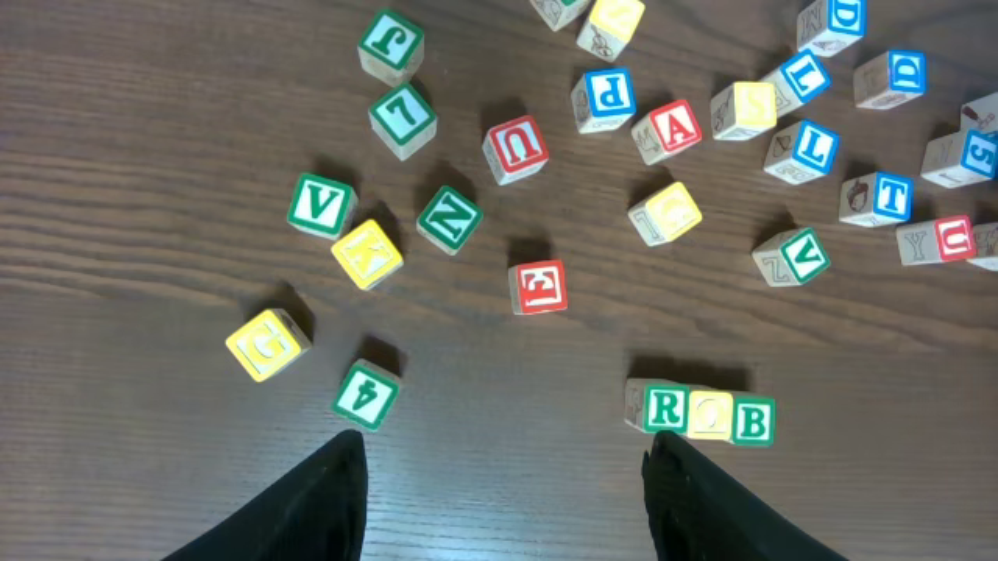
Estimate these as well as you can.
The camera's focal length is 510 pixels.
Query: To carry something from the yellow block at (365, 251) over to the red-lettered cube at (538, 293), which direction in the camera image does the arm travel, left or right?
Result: right
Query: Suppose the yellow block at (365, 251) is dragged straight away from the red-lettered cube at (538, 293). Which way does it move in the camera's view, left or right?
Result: left
